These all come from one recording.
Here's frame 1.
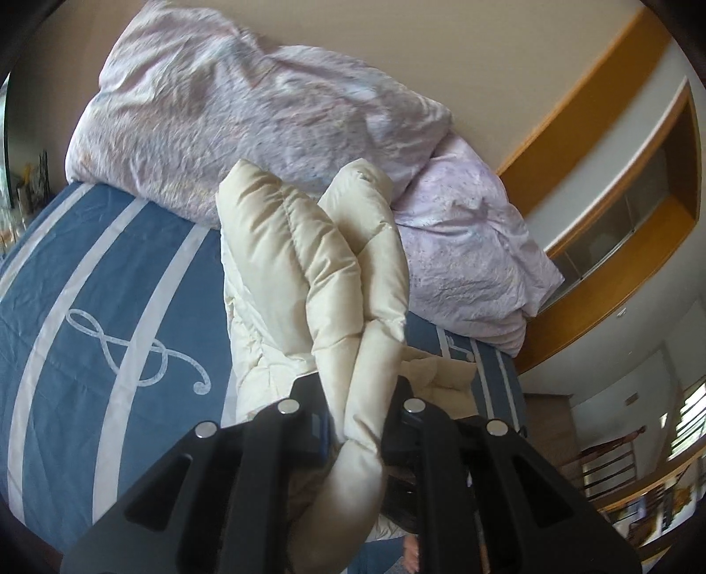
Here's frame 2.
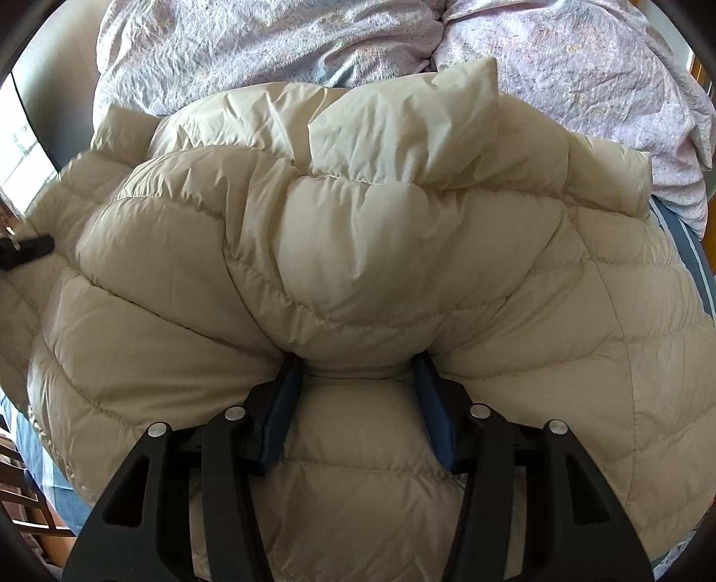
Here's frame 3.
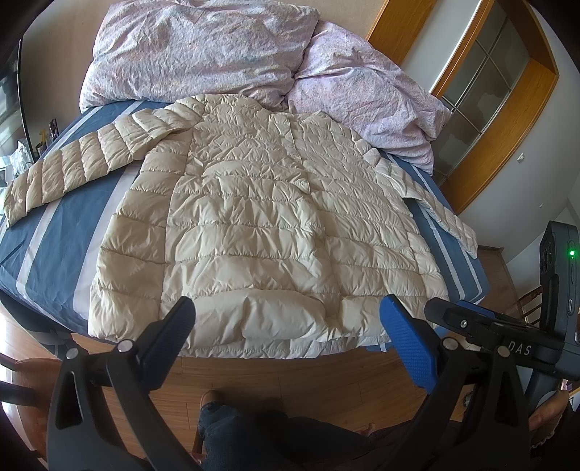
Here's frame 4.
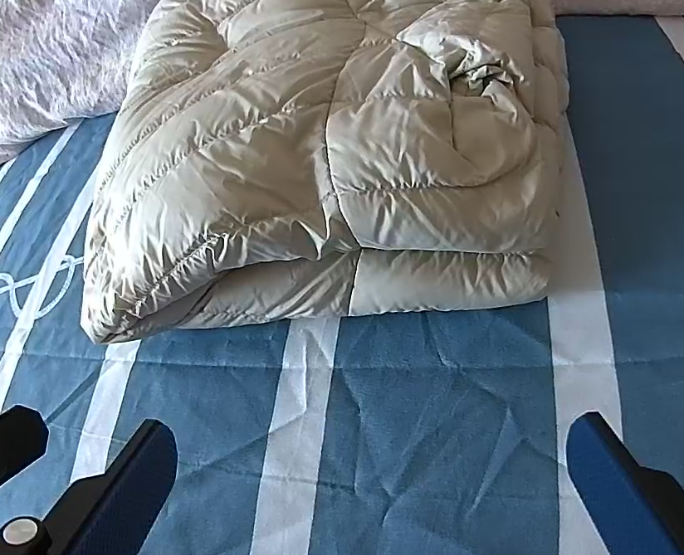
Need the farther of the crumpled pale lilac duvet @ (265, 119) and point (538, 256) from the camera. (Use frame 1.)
Point (538, 256)

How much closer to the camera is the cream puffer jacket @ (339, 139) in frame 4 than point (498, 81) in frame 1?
152 mm

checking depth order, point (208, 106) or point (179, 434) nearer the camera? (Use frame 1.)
Point (179, 434)

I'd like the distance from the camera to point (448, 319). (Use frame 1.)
582 mm

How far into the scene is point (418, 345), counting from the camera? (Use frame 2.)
101 mm

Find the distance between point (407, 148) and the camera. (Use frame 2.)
76 mm

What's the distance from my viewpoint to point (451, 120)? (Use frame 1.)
406 mm

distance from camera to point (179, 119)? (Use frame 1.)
294 mm

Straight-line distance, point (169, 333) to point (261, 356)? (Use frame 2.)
40 mm

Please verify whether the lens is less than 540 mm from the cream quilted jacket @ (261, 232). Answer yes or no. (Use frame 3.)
Yes

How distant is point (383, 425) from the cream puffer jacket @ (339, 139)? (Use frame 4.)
125 mm

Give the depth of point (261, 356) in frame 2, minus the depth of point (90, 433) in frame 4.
-161 mm

